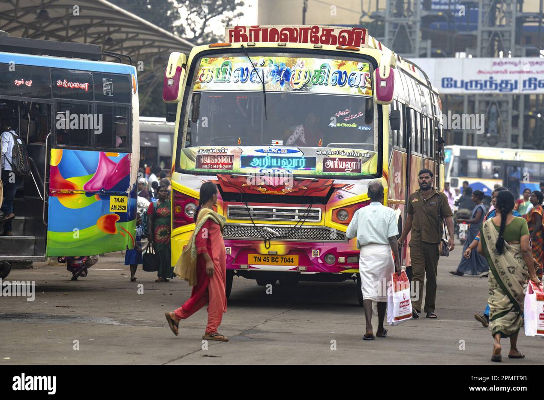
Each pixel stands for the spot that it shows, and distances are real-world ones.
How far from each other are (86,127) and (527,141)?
47520 millimetres

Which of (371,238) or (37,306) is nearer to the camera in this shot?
(371,238)

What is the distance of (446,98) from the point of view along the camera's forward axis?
58516 millimetres

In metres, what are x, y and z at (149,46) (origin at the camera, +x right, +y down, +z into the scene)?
(-3.83, -4.79, 28.31)

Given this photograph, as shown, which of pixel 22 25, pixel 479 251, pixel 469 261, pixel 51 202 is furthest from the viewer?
pixel 22 25

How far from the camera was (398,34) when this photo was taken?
49.3m

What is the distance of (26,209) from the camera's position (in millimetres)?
14108

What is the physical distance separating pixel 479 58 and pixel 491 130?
6.43 meters

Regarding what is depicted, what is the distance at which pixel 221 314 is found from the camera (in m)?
9.11

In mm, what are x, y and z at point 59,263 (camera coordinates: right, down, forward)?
(-4546, 1366, 19382)

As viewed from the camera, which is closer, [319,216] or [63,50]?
[319,216]

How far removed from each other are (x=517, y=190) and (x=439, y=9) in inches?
942

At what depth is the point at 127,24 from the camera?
2479cm

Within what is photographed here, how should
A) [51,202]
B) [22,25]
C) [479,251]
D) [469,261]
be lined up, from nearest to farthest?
[479,251]
[51,202]
[469,261]
[22,25]

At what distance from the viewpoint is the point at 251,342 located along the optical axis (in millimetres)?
9026

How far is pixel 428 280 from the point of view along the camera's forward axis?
11.9m

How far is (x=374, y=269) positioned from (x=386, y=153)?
2509mm

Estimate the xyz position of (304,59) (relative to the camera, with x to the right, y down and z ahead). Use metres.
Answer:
(0.43, -1.88, 12.14)

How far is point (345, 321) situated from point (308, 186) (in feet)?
5.82

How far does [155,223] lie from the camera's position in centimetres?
1581

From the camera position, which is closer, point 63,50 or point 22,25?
point 63,50

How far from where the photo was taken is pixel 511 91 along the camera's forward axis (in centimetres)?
4668

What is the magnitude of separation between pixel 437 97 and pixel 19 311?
12.3 metres
